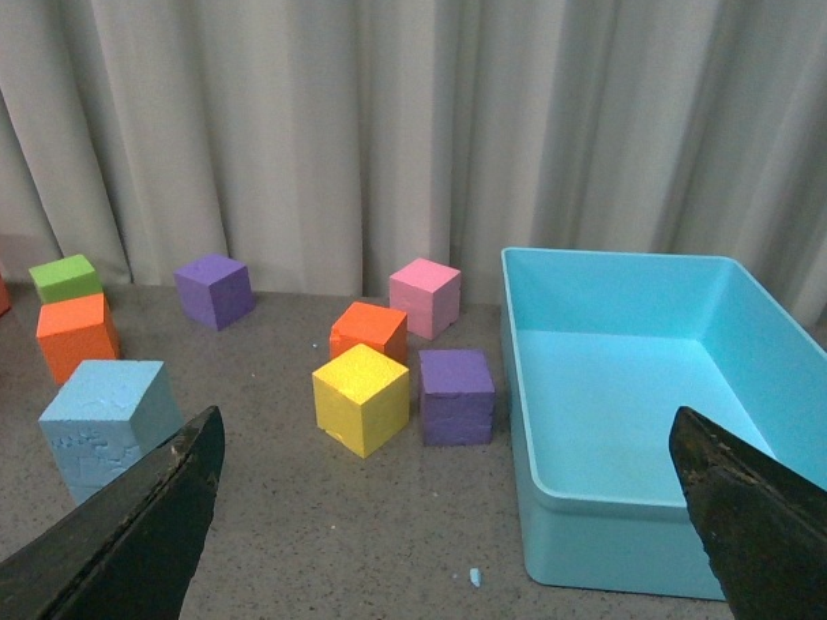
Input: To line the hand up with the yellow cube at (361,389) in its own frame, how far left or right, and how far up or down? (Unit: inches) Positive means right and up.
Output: [-1.3, -8.4]
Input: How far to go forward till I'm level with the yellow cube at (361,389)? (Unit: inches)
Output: 10.6
